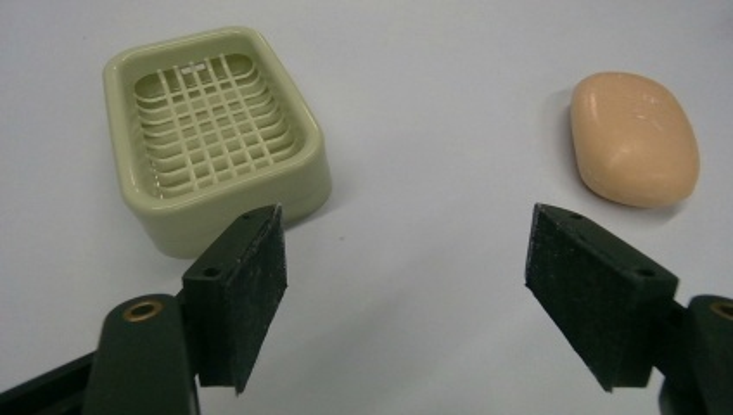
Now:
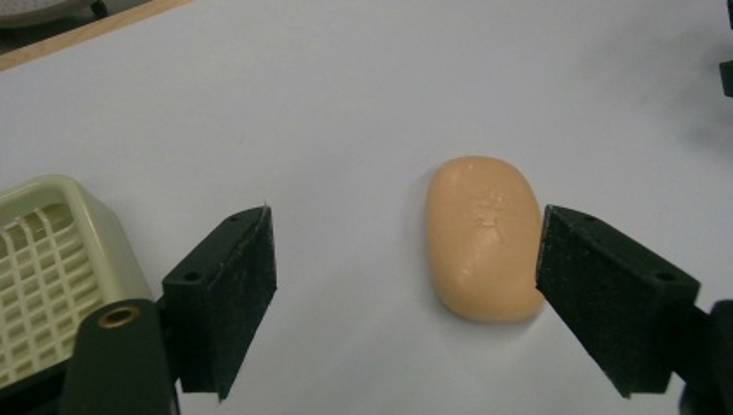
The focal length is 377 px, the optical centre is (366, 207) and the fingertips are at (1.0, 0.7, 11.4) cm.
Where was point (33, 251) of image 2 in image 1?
[219, 92]
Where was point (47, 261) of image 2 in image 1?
[231, 103]
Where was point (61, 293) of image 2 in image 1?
[249, 130]
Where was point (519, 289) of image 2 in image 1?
[674, 173]
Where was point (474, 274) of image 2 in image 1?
[624, 161]
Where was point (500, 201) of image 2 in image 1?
[652, 103]
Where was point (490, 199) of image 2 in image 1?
[642, 100]
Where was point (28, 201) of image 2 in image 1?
[218, 46]
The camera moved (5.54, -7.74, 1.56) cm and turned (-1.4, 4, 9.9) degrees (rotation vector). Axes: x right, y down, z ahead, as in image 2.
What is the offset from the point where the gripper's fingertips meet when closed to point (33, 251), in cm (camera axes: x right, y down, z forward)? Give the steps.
Match in image 1: (219, 92)
Lens distortion: small
Corrected for the turn = (219, 92) rotated by (1.4, -4, -9.9) degrees = (167, 108)
Parallax in y = 108 - 251 = -143 px
Pixels from centre = 108 - 207 = -99 px
Depth = (focal length · move down - pixels from centre · move ahead) / parallax = (377 · (-7.74) - (-99) · 1.56) / (-143) = (-2917.98 - (-154.44)) / (-143) = -2763.54 / (-143) = 19.3 cm
Right of the camera ≈ -17.3 cm
Down from the camera ≈ 2.3 cm
Offset = (right, down, depth) - fingertips = (-17.3, 2.3, 19.3) - (1.0, 0.7, 11.4) = (-18.3, 1.6, 7.9) cm
Between the fingers? no
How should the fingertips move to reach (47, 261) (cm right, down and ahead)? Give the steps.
Match in image 1: (231, 103)
Lens distortion: small
Corrected for the turn = (231, 103) rotated by (1.4, -4, -9.9) degrees = (182, 118)
Parallax in y = 118 - 261 = -143 px
Pixels from centre = 118 - 207 = -89 px
Depth = (focal length · move down - pixels from centre · move ahead) / parallax = (377 · (-7.74) - (-89) · 1.56) / (-143) = (-2917.98 - (-138.84)) / (-143) = -2779.14 / (-143) = 19.4 cm
Right of the camera ≈ -16.6 cm
Down from the camera ≈ 2.8 cm
Offset = (right, down, depth) - fingertips = (-16.6, 2.8, 19.4) - (1.0, 0.7, 11.4) = (-17.6, 2.1, 8.0) cm
Between the fingers? no
